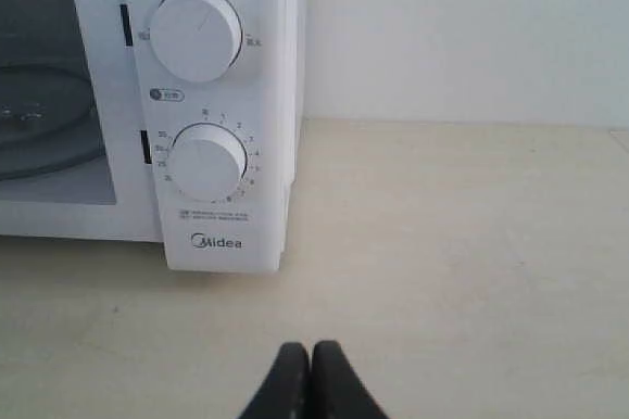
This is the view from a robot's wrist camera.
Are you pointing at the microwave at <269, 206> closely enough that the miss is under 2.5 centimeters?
No

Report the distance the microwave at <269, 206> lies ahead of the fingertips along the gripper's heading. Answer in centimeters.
23.0 centimeters

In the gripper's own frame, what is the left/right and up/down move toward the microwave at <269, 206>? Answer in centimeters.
2.5 centimeters left, then 3.0 centimeters down

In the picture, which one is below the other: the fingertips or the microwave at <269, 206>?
The fingertips

